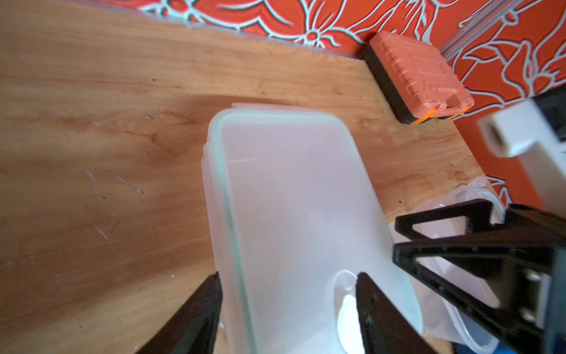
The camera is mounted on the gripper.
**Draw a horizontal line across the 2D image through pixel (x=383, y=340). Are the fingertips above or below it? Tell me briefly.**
In the 2D image, the fingertips are above pixel (x=383, y=340).

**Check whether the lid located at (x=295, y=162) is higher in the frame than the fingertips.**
Yes.

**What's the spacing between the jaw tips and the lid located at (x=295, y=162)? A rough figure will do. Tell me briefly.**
The distance separating the lid located at (x=295, y=162) from the fingertips is 4 in.

